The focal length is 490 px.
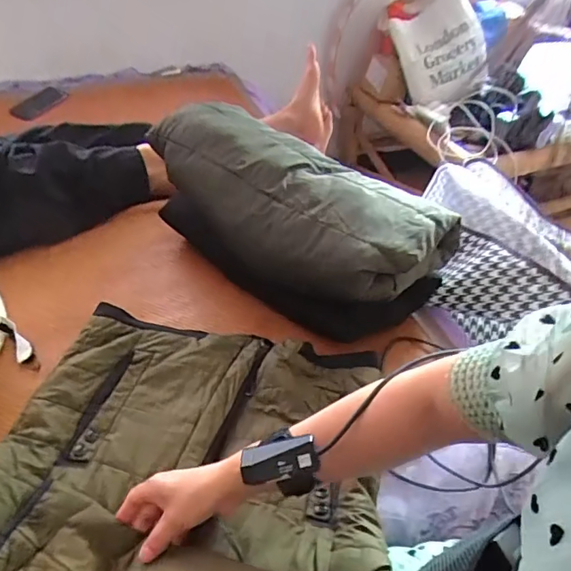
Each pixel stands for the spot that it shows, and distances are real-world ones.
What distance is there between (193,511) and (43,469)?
216 millimetres

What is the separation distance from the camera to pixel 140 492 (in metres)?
0.521

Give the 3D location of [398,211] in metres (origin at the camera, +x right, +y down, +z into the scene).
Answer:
(0.159, -0.105, 0.695)

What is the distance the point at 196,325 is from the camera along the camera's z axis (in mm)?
801

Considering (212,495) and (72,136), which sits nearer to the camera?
(212,495)

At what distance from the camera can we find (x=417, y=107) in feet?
5.076

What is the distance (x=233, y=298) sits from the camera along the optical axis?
0.887 m

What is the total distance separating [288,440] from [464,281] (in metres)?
0.493

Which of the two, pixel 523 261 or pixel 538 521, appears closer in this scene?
pixel 538 521

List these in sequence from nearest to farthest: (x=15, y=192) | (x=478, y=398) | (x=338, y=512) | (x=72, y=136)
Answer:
(x=478, y=398) → (x=338, y=512) → (x=15, y=192) → (x=72, y=136)

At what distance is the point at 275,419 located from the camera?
0.646 metres

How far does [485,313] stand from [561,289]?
11.5cm

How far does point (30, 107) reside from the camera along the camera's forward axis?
130.2 centimetres

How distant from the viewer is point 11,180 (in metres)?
0.875

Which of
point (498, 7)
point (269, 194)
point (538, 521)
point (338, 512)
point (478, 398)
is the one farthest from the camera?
point (498, 7)

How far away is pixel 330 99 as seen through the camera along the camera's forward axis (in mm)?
1848

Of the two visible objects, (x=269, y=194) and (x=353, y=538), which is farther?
(x=269, y=194)

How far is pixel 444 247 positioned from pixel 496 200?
1.551 ft

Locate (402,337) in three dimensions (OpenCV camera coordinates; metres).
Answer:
(0.189, 0.084, 0.794)

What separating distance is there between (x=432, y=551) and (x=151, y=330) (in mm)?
478

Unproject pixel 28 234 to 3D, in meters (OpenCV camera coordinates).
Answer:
(-0.478, -0.094, 0.915)

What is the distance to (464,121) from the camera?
1.552 meters
